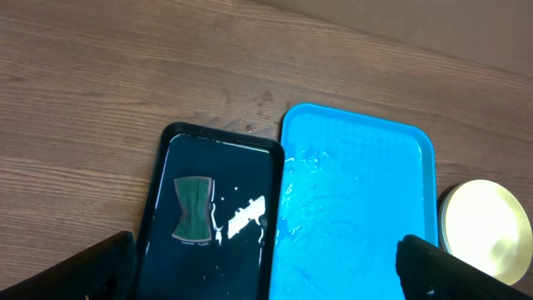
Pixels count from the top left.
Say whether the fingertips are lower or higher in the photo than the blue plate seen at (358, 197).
lower
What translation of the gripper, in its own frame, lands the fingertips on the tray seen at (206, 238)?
left 9.0 cm, then down 21.8 cm, then forward 22.7 cm
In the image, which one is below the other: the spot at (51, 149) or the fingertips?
the fingertips
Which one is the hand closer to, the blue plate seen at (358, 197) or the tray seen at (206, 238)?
the tray
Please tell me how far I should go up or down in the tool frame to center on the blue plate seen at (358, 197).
down 20.8 cm
